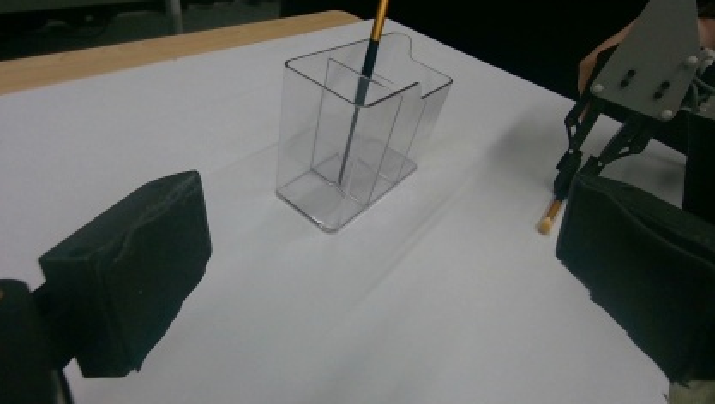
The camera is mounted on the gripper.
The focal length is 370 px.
nearer item, point (129, 52) vs point (640, 83)	point (640, 83)
point (549, 185) distance to camera	37.0 centimeters
closest between point (648, 120) and point (323, 297)	point (323, 297)
